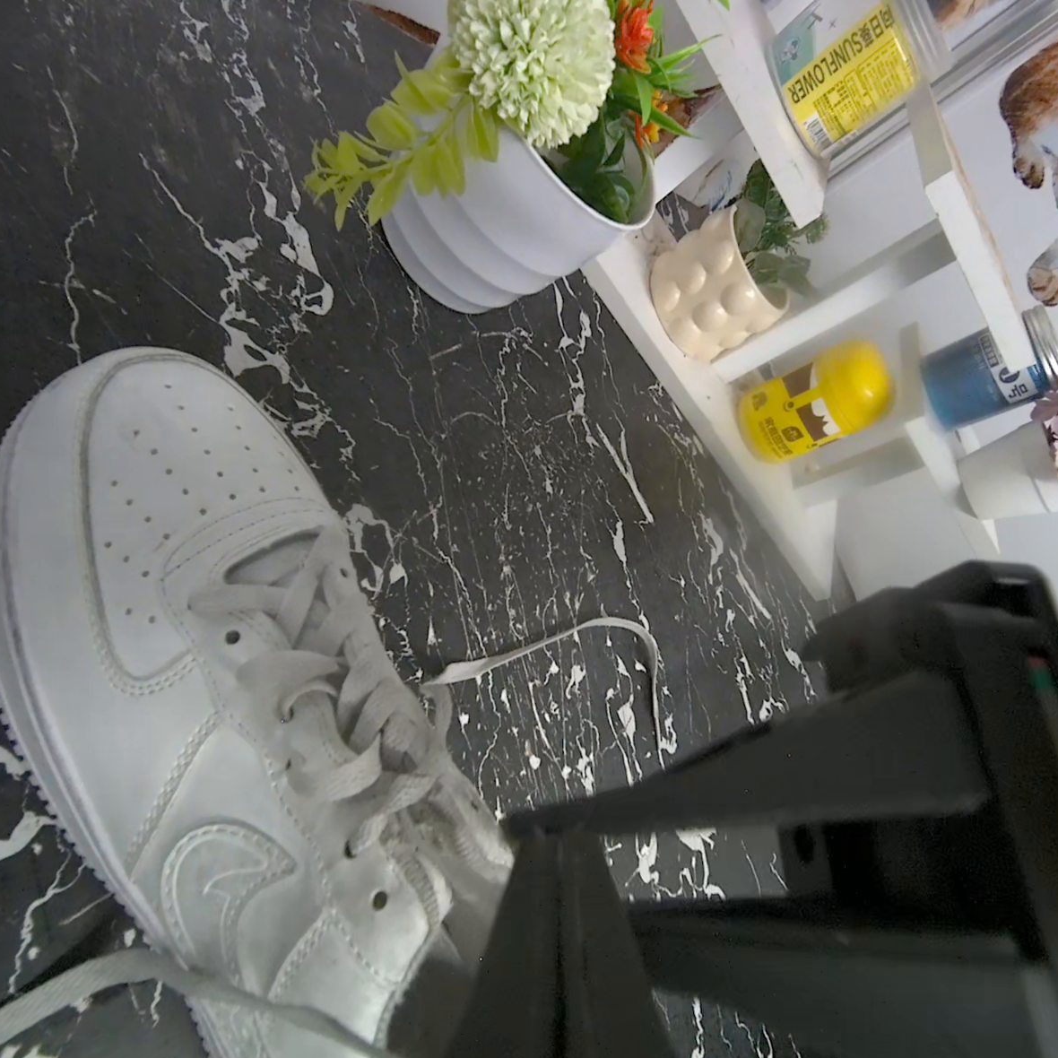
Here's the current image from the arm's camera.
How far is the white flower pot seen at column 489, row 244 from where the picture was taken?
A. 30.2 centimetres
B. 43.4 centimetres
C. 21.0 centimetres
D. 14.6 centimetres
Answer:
A
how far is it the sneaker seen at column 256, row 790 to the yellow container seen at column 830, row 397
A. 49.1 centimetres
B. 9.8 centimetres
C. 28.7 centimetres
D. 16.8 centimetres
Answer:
A
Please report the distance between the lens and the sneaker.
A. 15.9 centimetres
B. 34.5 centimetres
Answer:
A
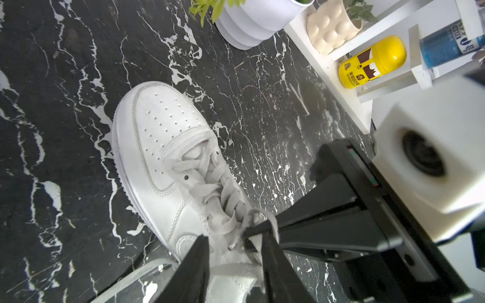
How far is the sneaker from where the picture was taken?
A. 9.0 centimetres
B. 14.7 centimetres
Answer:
B
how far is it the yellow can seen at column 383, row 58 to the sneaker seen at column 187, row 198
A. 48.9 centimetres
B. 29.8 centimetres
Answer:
A
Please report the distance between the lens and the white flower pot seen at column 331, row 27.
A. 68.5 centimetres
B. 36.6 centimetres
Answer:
B
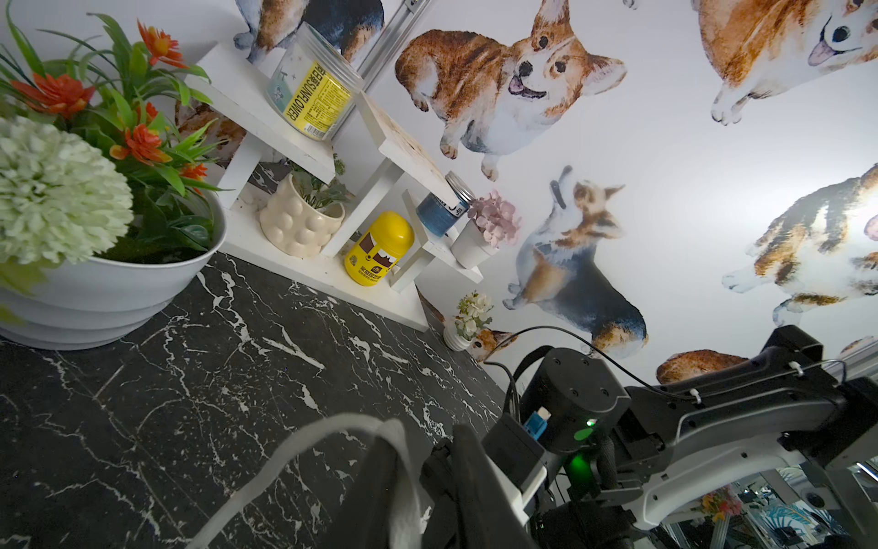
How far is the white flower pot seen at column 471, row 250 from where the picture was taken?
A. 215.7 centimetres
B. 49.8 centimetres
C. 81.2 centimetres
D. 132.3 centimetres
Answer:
B
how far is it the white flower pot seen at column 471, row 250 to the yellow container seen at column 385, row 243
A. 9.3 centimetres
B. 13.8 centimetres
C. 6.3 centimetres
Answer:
B
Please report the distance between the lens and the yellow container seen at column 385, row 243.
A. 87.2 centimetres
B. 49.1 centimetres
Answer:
B
